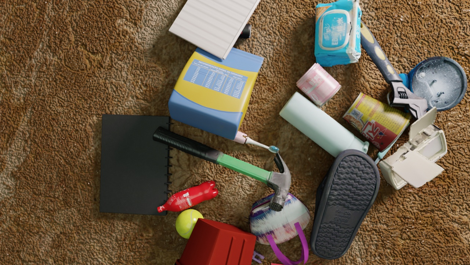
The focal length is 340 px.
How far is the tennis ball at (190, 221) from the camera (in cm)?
76.4
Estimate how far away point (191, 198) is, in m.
0.75
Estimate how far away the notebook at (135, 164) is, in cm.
79.2
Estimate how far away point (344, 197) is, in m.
0.71
